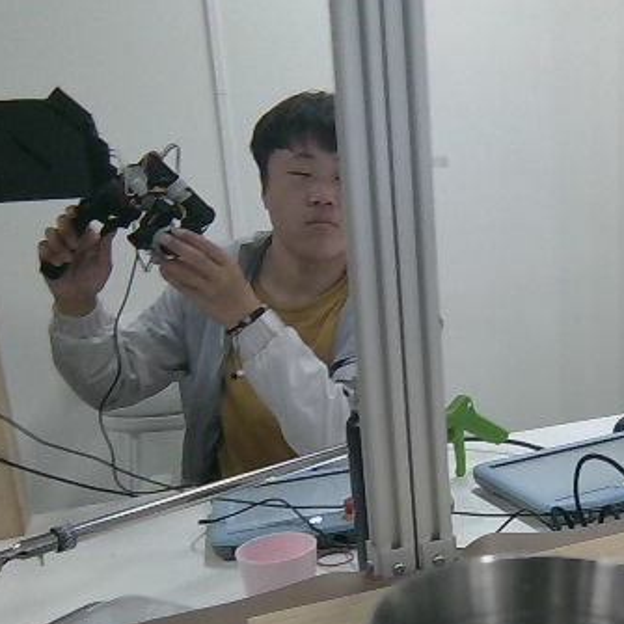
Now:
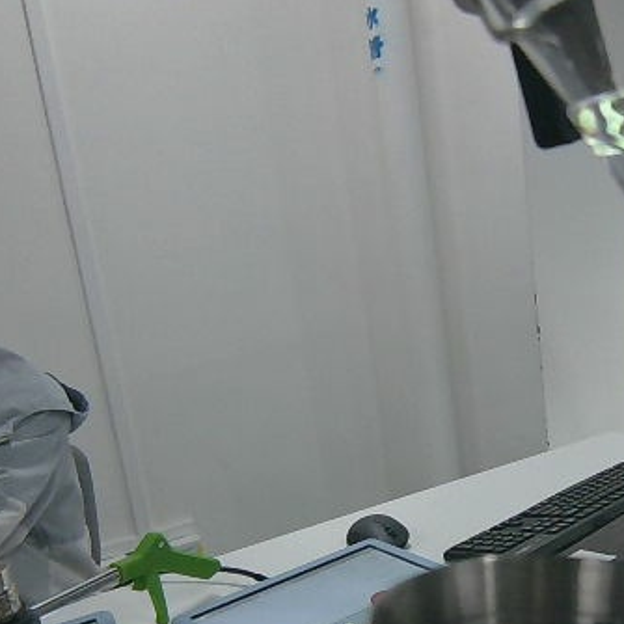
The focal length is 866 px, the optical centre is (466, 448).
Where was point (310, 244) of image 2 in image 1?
[575, 185]
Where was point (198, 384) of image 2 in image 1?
[460, 308]
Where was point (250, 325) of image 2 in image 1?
[512, 257]
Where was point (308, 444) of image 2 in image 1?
[550, 375]
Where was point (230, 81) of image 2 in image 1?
[520, 25]
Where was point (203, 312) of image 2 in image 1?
[473, 242]
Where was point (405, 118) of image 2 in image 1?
out of view
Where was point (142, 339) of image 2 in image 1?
hidden
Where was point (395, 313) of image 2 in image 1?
out of view
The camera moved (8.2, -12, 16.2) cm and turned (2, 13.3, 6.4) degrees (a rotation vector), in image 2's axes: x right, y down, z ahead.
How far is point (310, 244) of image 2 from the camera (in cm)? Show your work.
Match in image 1: (575, 185)
Lens distortion: small
Without the rotation = (575, 185) rotated by (-2, -13.3, -6.4) degrees = (345, 218)
Shift in x = 345 - 310 = 35 px
Pixels from centre = 345 - 466 = -121 px
Depth = (focal length * move right - pixels from centre * move ahead) / shift = (866 * 8.2 - (-121) * 16.2) / 35 = (7101.2 - (-1960.2)) / 35 = 9061.4 / 35 = 258.9 cm
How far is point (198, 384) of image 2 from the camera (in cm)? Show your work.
Match in image 1: (460, 308)
Lens distortion: small
Without the rotation = (460, 308) rotated by (-2, -13.3, -6.4) degrees = (241, 348)
Shift in x = 241 - 198 = 43 px
Pixels from centre = 241 - 466 = -225 px
Depth = (focal length * move right - pixels from centre * move ahead) / shift = (866 * 8.2 - (-225) * 16.2) / 43 = (7101.2 - (-3645)) / 43 = 10746.2 / 43 = 249.9 cm
